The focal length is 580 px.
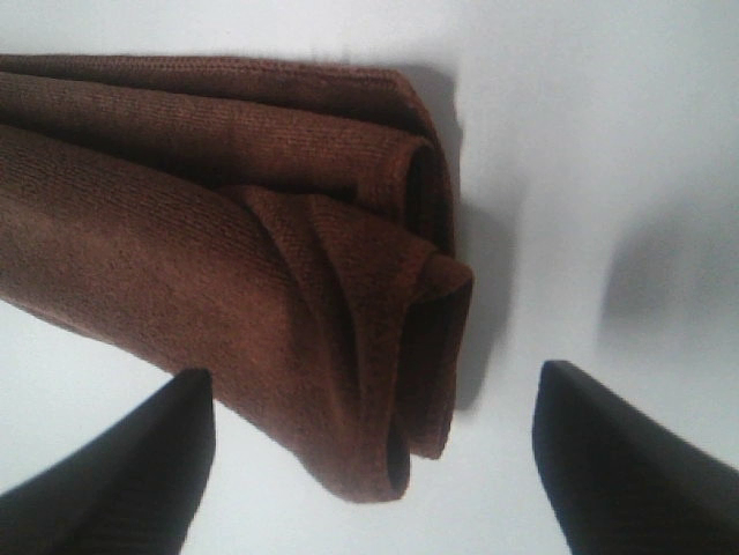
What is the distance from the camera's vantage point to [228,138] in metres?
0.156

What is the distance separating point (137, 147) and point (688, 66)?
14.4 centimetres

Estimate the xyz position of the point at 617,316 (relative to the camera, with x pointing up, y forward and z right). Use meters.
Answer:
(-0.015, 0.148, 0.063)

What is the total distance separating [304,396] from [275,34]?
10.0cm

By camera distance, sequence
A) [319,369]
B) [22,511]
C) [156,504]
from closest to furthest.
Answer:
[22,511] < [156,504] < [319,369]

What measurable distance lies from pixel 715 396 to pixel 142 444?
131 mm

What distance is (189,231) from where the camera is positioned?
14.2cm

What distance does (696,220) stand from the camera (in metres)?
0.135

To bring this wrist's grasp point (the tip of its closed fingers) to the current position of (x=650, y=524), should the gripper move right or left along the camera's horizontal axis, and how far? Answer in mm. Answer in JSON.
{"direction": "right", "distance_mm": 37}

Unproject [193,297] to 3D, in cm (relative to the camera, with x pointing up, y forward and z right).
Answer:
(-1.0, 14.5, -4.4)

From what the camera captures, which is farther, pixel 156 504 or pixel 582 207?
pixel 582 207

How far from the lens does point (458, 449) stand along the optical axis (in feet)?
0.578

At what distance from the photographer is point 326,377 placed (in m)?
0.135

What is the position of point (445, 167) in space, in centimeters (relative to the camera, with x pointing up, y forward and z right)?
(2.3, 15.0, 2.0)

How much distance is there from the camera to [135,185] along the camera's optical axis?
5.93 inches

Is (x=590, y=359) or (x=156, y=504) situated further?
(x=590, y=359)

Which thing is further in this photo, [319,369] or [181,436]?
[319,369]

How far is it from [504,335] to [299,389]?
2.34 inches

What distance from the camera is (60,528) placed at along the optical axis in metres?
0.066

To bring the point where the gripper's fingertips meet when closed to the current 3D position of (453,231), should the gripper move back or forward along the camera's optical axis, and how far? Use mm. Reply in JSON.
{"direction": "forward", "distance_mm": 35}

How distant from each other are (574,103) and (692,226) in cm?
3.9

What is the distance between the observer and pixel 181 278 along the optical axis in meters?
0.144

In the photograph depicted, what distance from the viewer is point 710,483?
7.5cm

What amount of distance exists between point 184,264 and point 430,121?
71 millimetres

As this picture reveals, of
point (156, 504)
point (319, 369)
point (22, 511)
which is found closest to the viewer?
point (22, 511)

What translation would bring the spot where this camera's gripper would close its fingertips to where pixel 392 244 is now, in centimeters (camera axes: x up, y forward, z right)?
(3.4, 0.9, 0.5)

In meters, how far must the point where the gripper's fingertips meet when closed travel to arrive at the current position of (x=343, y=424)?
0.017
